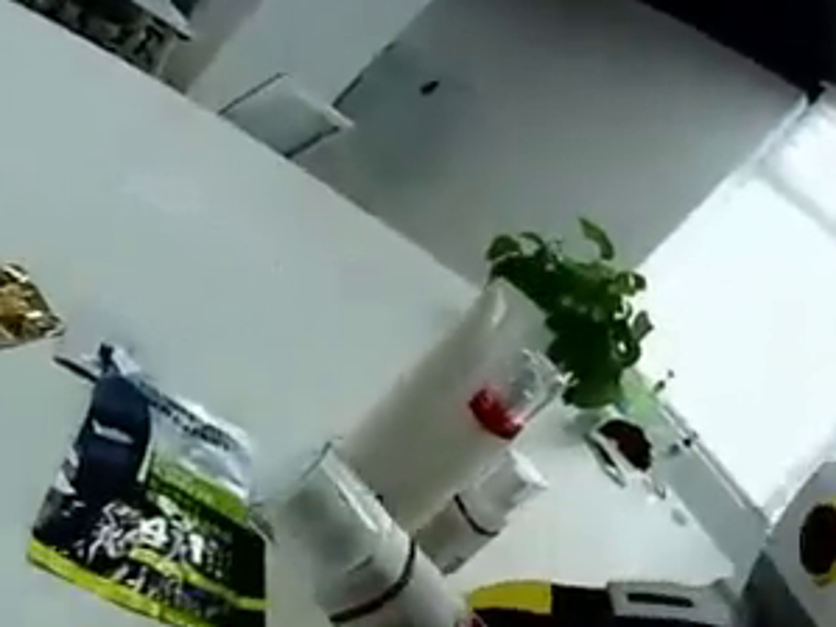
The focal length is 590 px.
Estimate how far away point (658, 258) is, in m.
2.600
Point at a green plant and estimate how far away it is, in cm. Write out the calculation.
Pixel: (599, 326)
Endpoints: (542, 236), (624, 373)
Span in pixels = sqrt((624 - 542)^2 + (373 - 236)^2) = 160 px
Physical span: about 30.9 cm
Depth = focal length * physical span / span in pixels = 590 * 30.9 / 160 = 113.9 cm
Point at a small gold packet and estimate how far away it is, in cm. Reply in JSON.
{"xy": [9, 309], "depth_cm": 26.9}
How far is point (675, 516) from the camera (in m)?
1.516
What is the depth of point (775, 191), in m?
2.361
